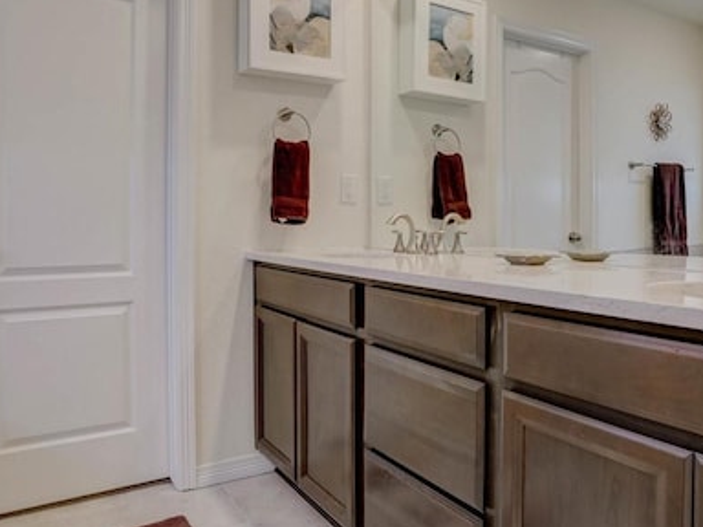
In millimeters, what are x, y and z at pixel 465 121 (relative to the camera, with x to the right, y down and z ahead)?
(427, -528, 2206)

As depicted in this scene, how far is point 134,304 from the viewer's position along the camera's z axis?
230 cm

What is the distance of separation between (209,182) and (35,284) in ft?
2.20

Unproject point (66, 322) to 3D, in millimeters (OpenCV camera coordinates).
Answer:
(-981, 201, 2206)

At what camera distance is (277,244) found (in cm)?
245

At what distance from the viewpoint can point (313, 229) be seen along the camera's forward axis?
2.51 metres

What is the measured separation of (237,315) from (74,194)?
72 centimetres

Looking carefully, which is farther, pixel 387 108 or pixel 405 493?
pixel 387 108

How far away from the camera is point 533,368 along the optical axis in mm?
1098

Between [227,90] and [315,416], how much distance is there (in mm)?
1242

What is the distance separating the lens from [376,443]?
1.60m

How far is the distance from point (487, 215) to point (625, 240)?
0.56m

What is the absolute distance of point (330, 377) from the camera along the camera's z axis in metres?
1.81

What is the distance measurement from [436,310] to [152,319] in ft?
4.44

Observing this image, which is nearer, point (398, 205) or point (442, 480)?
point (442, 480)

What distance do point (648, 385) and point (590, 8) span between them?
49.3 inches

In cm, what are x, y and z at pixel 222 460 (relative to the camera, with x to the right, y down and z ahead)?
(-48, 74, 240)

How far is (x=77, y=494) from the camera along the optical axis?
2256 mm

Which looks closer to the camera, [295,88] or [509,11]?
[509,11]

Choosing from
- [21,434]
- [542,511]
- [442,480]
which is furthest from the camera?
[21,434]

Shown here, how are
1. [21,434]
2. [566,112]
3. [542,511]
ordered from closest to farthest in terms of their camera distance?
[542,511] → [566,112] → [21,434]

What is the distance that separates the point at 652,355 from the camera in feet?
2.90

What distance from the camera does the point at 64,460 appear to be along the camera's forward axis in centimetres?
223
